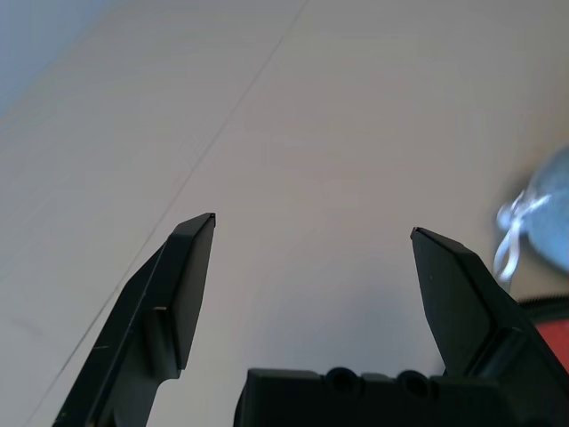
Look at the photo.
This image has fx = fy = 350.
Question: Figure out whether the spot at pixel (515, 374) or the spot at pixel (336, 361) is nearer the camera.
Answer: Between the spot at pixel (336, 361) and the spot at pixel (515, 374), the one that comes first in depth is the spot at pixel (515, 374).

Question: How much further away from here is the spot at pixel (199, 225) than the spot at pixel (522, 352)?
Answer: In this image, the spot at pixel (199, 225) is behind the spot at pixel (522, 352) by roughly 3.6cm.

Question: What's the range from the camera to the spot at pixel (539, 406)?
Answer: The spot at pixel (539, 406) sits 7.0cm from the camera.

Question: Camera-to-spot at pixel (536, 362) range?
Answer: As far as I can tell, the spot at pixel (536, 362) is 7.1cm from the camera.

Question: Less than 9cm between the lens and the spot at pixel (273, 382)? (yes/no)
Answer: Yes.

